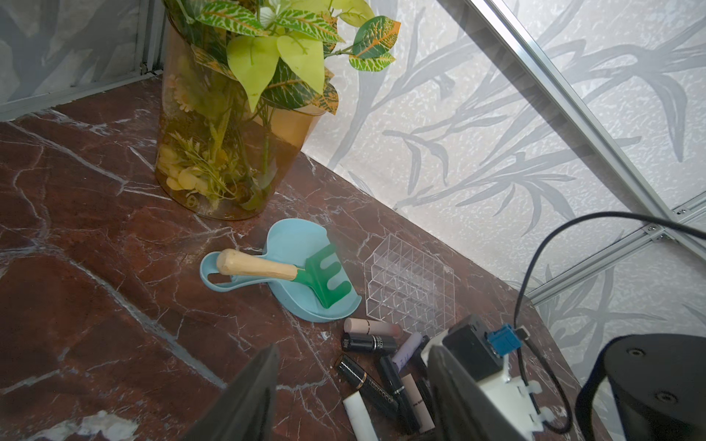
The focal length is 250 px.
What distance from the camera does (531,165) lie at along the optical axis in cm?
60.4

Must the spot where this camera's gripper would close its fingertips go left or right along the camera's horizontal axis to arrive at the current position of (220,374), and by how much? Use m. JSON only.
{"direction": "left", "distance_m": 0.113}

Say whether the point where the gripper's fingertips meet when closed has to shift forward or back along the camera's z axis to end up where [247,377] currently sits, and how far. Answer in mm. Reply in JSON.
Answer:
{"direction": "back", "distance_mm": 19}

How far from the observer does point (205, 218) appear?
0.300 m

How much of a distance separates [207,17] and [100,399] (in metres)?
0.249

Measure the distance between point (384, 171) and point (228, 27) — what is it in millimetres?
486

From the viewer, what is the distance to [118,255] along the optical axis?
0.223 m

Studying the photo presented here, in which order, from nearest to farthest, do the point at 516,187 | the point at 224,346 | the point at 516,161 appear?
the point at 224,346
the point at 516,161
the point at 516,187

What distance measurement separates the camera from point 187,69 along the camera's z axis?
0.686 ft

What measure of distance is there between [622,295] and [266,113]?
3.259 ft

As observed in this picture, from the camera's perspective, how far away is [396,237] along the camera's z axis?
21.62 inches

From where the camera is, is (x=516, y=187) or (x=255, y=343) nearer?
(x=255, y=343)

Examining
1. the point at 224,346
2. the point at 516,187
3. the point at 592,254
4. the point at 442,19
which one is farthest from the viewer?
the point at 592,254

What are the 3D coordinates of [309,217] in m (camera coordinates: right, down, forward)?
(-0.071, -0.003, 0.416)

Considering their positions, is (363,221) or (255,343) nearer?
(255,343)

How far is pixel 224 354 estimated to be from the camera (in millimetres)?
224

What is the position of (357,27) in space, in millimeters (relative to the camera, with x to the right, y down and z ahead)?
(9, -246, 337)

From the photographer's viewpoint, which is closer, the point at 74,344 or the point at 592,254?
the point at 74,344

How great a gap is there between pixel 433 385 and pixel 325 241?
0.313 metres

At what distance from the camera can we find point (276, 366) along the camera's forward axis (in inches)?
3.85

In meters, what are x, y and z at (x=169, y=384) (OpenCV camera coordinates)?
(-0.140, 0.119, 0.190)

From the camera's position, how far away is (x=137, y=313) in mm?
206

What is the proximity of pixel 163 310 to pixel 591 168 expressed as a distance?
86.8 cm

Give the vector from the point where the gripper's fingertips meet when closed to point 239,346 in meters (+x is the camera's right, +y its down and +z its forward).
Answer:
(-0.106, 0.062, 0.139)

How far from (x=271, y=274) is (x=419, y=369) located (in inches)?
9.64

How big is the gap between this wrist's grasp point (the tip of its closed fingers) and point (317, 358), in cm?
20.2

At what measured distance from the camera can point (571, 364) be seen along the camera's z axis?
2.344 ft
